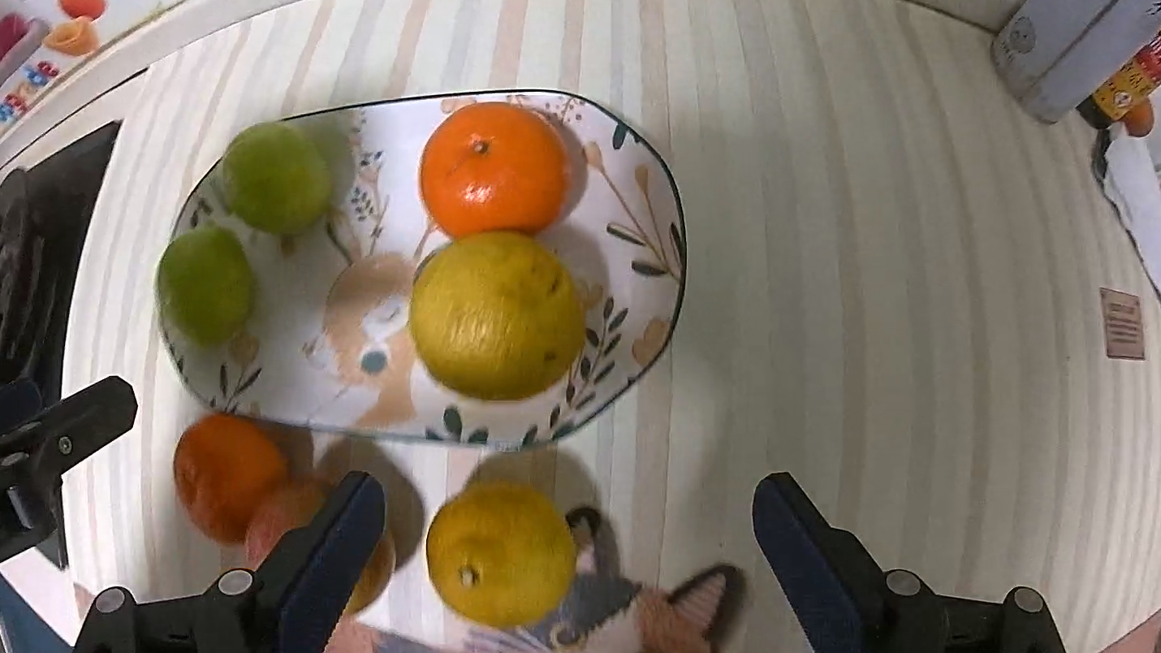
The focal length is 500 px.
In a horizontally flipped copy of this image, which side of the green apple at x=274, y=170 would the yellowish fruit at x=495, y=317 be on, left or right? Answer: left
A scanner reads this picture one horizontal line at a time, beginning with the bottom line. Which of the green apple at x=274, y=170 or the yellowish fruit at x=495, y=317 does it reach first? Answer: the yellowish fruit
If this photo were flipped left-to-right, would the yellowish fruit at x=495, y=317 be to the left or right of the green apple at x=274, y=170? Answer: left
If x were measured rightward from the left edge, which of the oval patterned plate at x=319, y=365 and the image centre would have the higher x, the object or the centre? Answer: the centre
